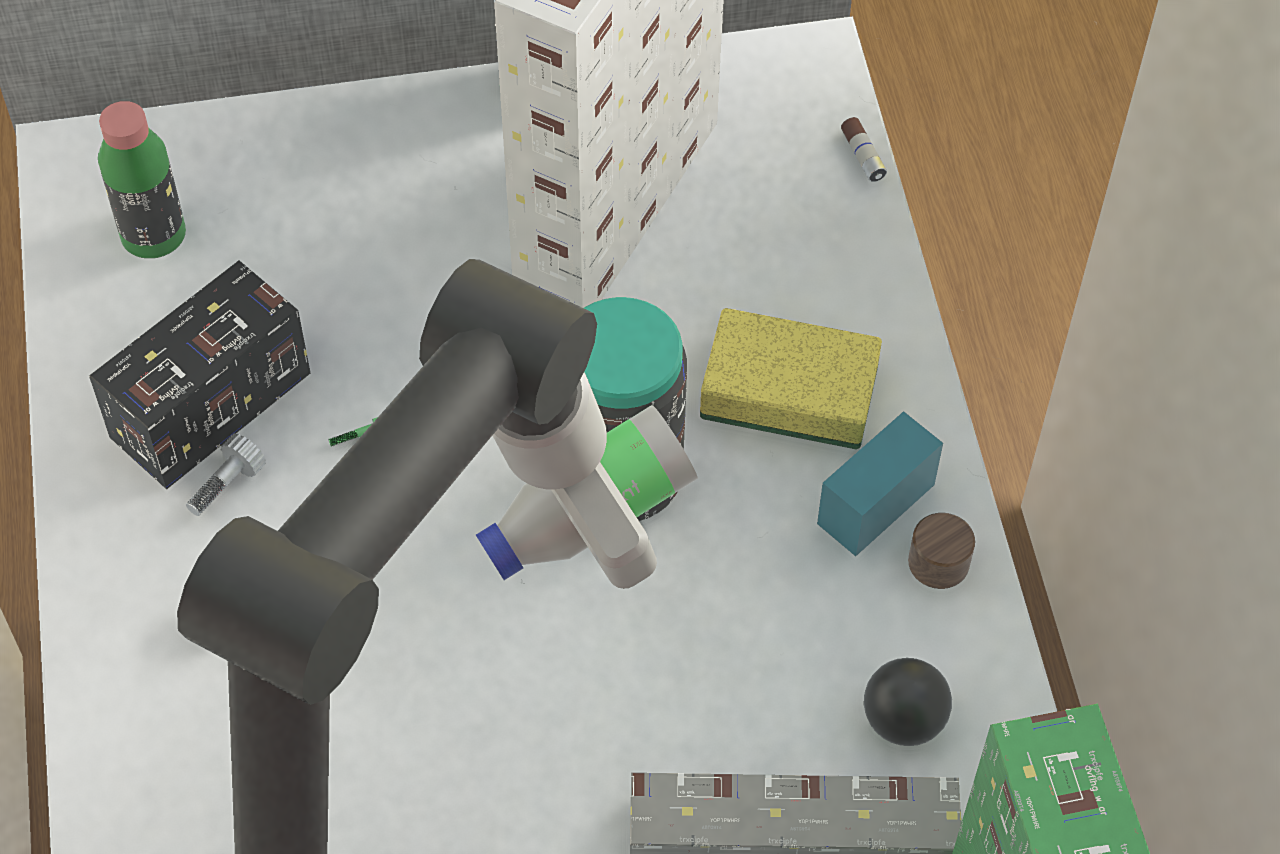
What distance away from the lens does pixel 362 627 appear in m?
1.01

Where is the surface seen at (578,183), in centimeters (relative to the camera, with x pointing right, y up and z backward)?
(-3.8, 15.2, -151.2)

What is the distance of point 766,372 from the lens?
158.6cm

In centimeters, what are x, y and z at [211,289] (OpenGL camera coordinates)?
(-27.7, 8.9, -156.8)

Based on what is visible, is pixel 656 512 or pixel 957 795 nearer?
pixel 957 795

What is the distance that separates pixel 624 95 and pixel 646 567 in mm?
388

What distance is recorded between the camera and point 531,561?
1337 millimetres

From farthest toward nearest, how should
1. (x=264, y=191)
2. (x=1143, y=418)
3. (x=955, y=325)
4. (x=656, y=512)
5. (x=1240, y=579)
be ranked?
(x=955, y=325), (x=1143, y=418), (x=1240, y=579), (x=264, y=191), (x=656, y=512)

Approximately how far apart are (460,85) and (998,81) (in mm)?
1195

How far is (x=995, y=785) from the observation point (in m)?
1.25

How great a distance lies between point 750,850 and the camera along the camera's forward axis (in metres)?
1.41

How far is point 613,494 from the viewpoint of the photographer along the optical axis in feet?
4.08

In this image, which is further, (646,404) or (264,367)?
(264,367)

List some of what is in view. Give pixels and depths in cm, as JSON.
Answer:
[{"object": "bolt", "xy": [234, 464], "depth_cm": 156.2}, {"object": "box", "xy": [599, 127], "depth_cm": 150.2}]

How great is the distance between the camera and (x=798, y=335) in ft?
5.26

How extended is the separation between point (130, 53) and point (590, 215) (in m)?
0.41

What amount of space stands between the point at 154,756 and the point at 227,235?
0.40 m

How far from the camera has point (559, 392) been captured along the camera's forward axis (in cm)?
112.3
